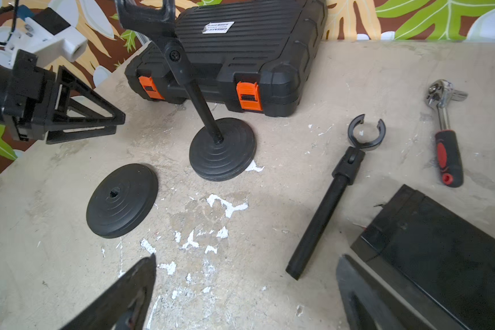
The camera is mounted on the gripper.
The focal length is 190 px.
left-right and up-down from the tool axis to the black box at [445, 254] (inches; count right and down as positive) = 6.1, 1.6
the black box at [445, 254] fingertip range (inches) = 6.5
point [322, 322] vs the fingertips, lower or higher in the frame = lower
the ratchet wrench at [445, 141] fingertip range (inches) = 10.9
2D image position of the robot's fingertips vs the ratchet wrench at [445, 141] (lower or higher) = lower
